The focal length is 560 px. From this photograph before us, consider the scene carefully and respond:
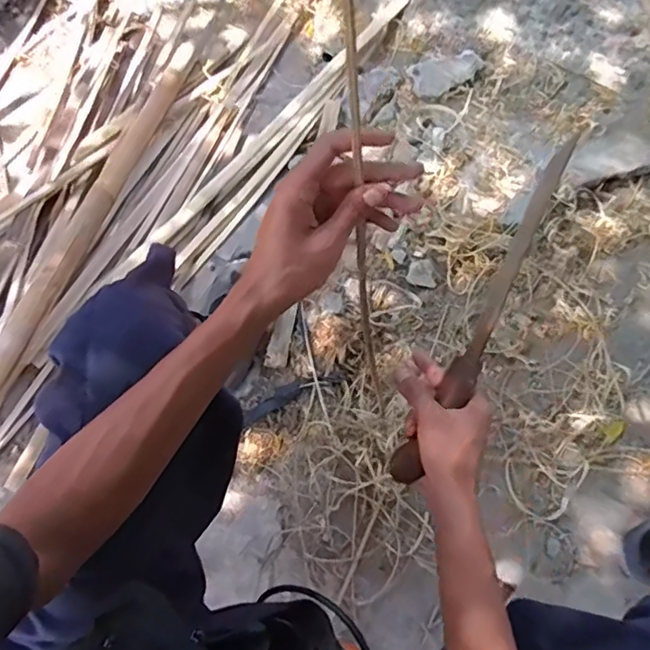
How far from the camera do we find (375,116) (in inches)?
46.53

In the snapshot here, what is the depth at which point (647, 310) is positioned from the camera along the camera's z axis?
3.345ft

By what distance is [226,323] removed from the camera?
42.7cm

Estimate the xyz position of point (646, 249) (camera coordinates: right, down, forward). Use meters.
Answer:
(0.603, -0.142, 1.046)

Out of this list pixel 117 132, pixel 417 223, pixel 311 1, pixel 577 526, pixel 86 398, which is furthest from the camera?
pixel 311 1

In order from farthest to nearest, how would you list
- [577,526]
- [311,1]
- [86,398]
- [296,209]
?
1. [311,1]
2. [577,526]
3. [86,398]
4. [296,209]

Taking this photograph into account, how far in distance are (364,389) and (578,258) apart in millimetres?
470

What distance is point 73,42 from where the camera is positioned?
4.770ft

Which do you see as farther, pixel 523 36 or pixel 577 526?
pixel 523 36

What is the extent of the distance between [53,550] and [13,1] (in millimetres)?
1649

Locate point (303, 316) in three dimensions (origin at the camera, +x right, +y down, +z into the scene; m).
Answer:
(-0.041, -0.015, 1.036)

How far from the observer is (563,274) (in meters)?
1.031

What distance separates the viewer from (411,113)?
3.838 feet

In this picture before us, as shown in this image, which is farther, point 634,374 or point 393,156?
point 393,156

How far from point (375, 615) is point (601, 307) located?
2.200ft

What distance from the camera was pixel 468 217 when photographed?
1.054 m

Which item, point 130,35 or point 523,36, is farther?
point 130,35

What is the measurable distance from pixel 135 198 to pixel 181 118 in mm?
220

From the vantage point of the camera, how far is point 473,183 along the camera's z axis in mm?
1121

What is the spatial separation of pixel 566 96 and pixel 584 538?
0.836 meters

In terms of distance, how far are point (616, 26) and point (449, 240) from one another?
1.865ft

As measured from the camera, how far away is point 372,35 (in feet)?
4.132

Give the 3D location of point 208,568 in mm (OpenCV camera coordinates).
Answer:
(-185, 387, 884)
